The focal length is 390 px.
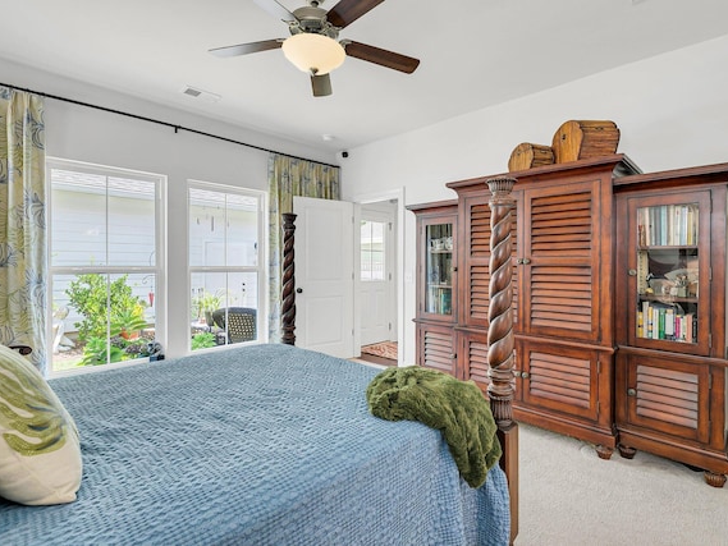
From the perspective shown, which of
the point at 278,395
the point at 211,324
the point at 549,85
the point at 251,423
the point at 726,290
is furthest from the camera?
the point at 211,324

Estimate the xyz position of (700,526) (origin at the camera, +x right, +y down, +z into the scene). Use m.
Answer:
(1.59, 1.20, 1.79)

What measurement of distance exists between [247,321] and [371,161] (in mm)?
2425

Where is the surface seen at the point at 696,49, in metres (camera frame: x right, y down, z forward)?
(2.25, -1.51, 2.56)

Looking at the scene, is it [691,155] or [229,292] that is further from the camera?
[229,292]

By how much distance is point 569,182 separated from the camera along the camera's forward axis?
254cm

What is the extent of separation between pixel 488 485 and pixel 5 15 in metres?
3.69

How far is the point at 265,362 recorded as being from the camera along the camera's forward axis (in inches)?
85.1

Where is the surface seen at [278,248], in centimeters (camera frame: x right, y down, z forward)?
(-97, -27, 445)

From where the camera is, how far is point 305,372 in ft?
6.42

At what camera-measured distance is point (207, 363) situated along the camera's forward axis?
2.15m

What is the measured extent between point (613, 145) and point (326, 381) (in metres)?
2.32

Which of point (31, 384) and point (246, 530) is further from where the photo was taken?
point (31, 384)

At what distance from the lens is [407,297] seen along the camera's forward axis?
442 centimetres

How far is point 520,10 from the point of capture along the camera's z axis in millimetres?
2255

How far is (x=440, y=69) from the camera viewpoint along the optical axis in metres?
2.98

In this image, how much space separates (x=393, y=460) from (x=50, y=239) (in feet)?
11.3

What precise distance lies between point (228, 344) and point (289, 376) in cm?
265

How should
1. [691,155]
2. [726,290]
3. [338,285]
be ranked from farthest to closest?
[338,285]
[691,155]
[726,290]

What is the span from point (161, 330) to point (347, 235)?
7.74 ft

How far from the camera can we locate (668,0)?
2149 millimetres

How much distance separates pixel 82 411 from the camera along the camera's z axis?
1.47 meters

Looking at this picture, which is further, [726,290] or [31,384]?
[726,290]
